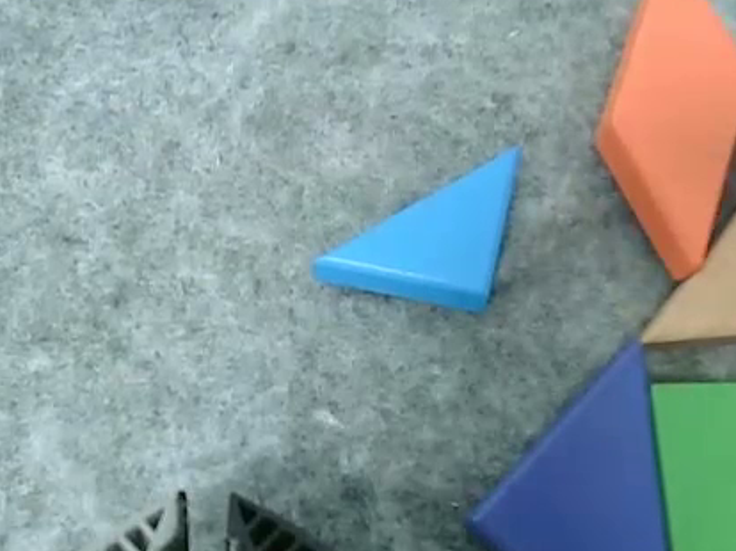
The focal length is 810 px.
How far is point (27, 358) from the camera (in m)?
0.166
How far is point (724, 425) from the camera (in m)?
0.149
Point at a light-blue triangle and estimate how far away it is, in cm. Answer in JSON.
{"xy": [424, 247], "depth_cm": 16.0}
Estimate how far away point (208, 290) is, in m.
0.168
